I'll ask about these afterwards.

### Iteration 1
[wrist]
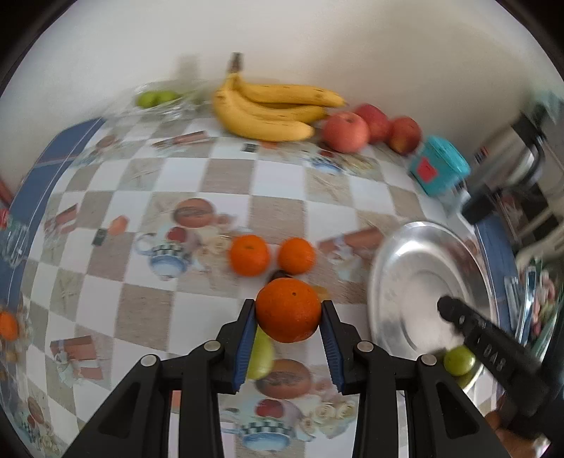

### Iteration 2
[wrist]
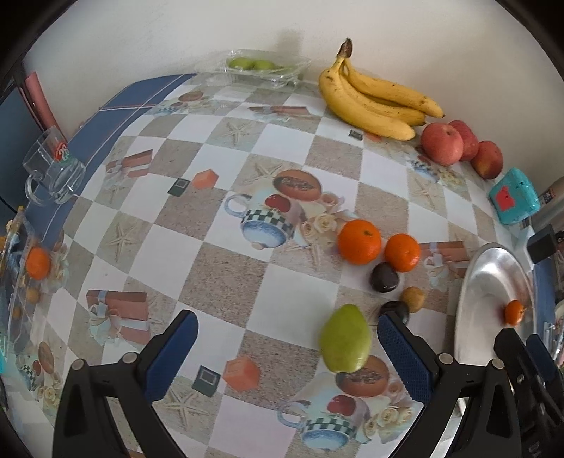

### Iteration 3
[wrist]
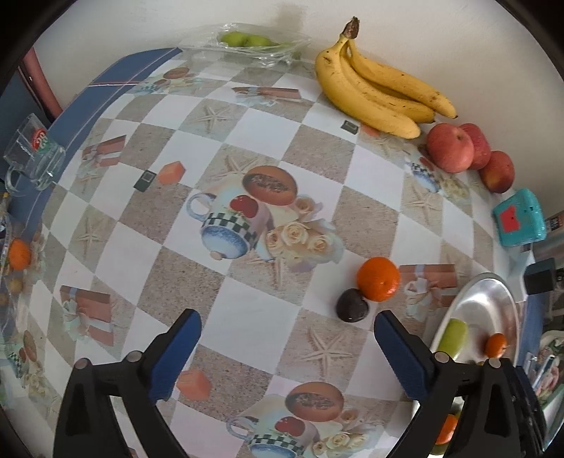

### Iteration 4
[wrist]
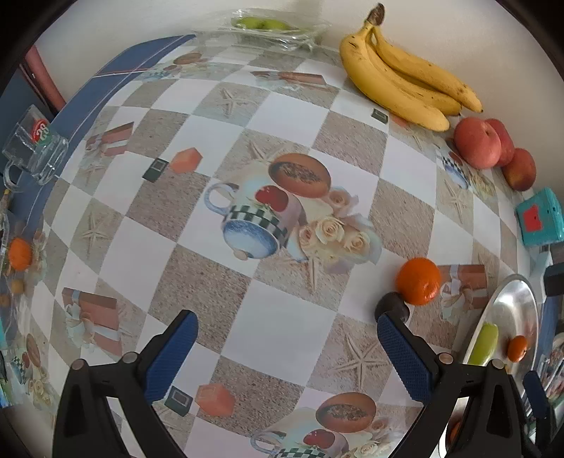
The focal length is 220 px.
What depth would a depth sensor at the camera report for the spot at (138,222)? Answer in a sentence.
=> I'd say 15.4 cm.
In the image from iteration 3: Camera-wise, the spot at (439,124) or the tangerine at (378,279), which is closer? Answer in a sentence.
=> That's the tangerine at (378,279).
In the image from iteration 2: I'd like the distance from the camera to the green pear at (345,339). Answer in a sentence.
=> Its depth is about 13.9 cm.
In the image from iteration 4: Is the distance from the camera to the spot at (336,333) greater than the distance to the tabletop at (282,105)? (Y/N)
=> N
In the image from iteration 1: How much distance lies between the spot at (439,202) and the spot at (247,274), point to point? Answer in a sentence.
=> They're about 35.6 cm apart.
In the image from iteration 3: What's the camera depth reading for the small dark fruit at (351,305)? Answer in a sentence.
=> I'd estimate 15.7 cm.
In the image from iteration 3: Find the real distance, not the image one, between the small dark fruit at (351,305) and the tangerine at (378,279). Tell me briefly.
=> Estimated: 2.9 cm.
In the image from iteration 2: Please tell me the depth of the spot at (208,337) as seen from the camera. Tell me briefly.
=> Close to 16.3 cm.
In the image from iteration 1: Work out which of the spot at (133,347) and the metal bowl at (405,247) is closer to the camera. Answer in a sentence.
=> That's the spot at (133,347).
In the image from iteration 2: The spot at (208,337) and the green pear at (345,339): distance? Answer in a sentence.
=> They're about 11.0 cm apart.
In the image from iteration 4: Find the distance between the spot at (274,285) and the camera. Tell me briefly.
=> Looks like 15.2 cm.
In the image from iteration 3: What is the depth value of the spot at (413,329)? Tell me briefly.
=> Roughly 17.4 cm.
